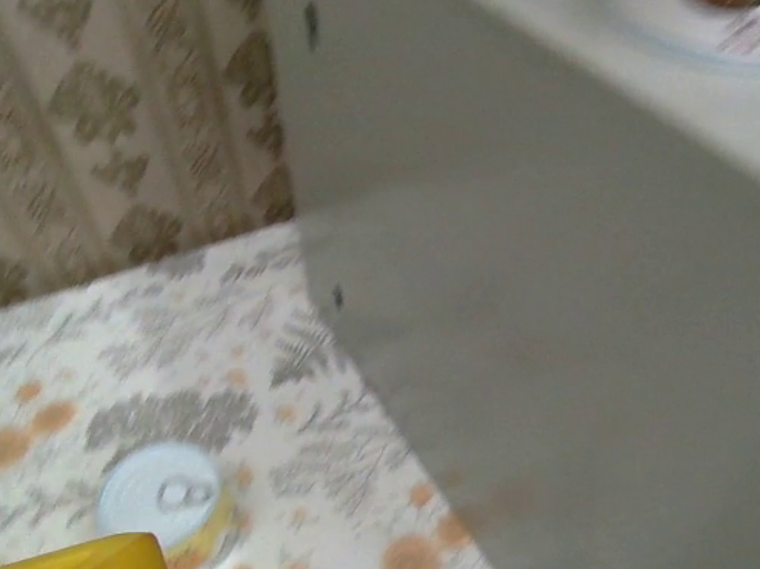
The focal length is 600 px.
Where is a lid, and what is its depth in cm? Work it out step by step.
Position in the image: (162, 491)
Edge pixels: (106, 479), (215, 505)
Span in the image = sqrt((215 - 106)^2 + (505 - 479)^2) = 112 px
Actual span: about 7.5 cm
Distance = focal length * actual span / span in the image = 600 * 7.5 / 112 = 40.2 cm
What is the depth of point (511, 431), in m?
0.314
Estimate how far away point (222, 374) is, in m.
0.516
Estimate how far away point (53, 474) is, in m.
0.444
